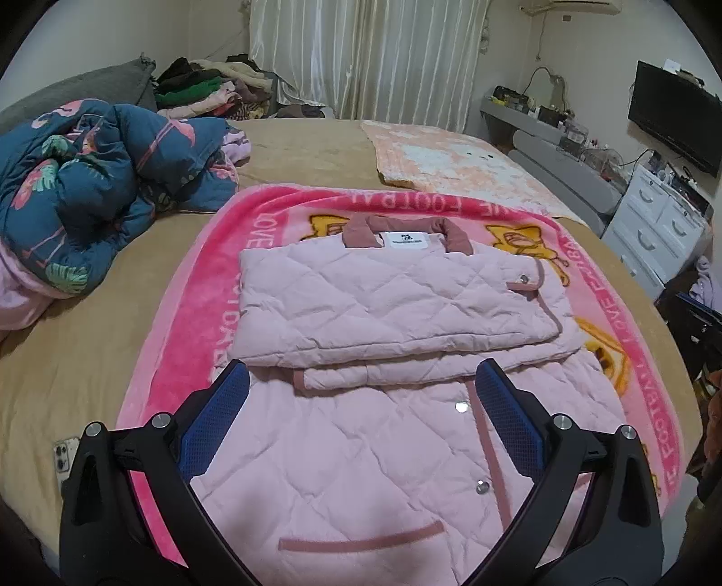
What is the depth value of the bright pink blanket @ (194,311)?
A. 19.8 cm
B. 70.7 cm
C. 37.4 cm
C.
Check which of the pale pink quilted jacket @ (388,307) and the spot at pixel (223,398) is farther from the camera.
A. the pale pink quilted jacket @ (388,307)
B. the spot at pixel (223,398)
A.
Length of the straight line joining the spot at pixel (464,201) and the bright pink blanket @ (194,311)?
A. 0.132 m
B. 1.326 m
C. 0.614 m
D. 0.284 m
C.
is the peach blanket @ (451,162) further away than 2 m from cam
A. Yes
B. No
B.
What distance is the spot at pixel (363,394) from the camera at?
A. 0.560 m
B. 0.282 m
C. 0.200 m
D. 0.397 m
B.
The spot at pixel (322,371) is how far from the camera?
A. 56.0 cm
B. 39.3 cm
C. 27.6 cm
C.
